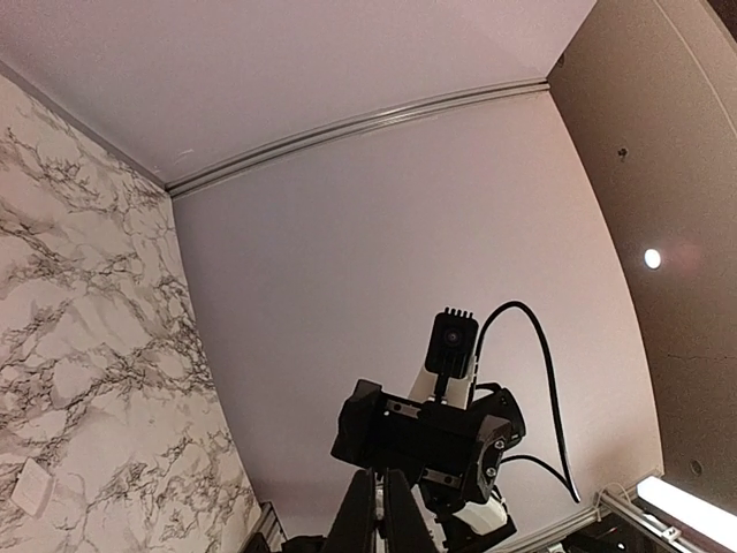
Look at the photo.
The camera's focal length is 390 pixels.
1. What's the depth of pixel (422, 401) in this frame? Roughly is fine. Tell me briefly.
Somewhere near 33 cm.
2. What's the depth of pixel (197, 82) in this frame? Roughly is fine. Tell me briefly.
Somewhere near 51 cm.
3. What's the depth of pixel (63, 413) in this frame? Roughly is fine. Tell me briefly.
Somewhere near 30 cm.
